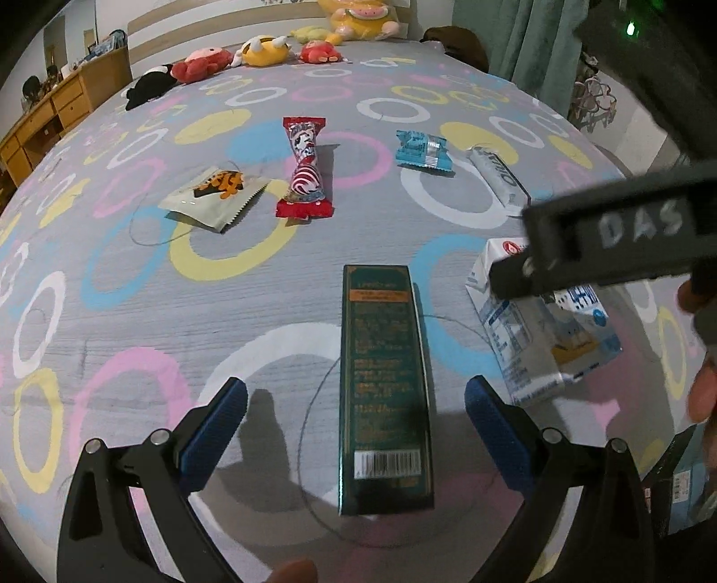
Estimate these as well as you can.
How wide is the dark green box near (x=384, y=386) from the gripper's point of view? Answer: 3.6 cm
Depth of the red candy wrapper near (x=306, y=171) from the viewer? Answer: 18.0 cm
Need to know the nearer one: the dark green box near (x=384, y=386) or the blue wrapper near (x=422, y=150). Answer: the dark green box
